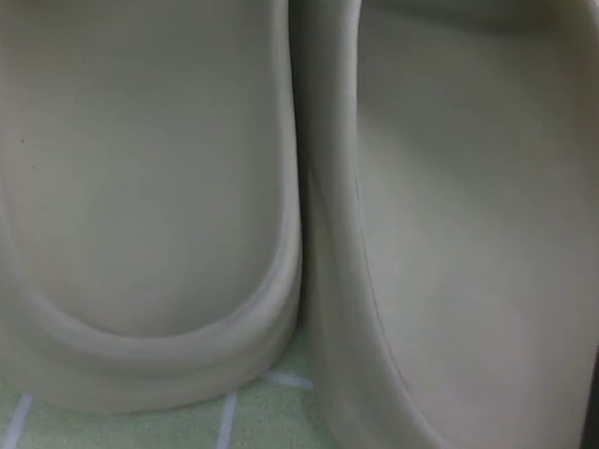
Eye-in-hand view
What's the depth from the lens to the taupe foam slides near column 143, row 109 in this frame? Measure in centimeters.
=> 27.6 cm, roughly.
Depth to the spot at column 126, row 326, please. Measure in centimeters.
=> It's about 22.4 cm away.
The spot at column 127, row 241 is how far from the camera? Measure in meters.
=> I'd say 0.242 m.
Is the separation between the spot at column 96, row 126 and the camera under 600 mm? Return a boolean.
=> True
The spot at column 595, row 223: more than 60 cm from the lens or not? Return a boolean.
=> False
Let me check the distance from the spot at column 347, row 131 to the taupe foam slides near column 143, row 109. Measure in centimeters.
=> Around 6.6 cm.
